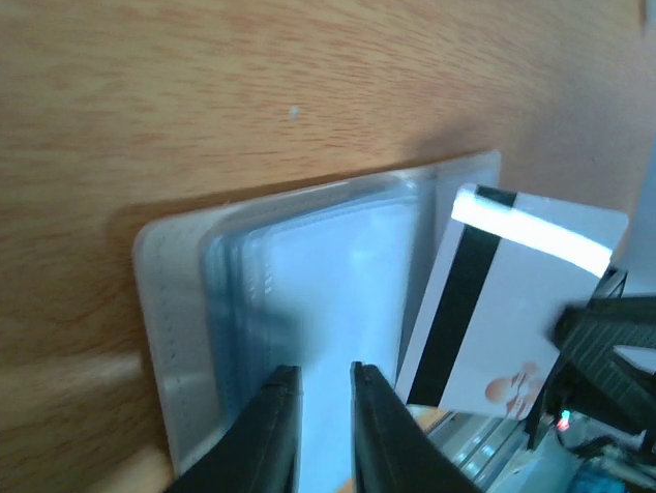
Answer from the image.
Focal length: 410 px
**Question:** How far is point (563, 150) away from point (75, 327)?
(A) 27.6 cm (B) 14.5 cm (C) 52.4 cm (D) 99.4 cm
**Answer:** A

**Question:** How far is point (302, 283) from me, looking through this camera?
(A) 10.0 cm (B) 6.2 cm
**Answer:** A

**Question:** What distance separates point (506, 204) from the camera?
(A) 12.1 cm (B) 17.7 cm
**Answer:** A

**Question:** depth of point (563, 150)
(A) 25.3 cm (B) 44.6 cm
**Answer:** A

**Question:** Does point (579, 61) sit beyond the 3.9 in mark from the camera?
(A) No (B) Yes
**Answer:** B

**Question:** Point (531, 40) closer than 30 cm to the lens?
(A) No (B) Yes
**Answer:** B

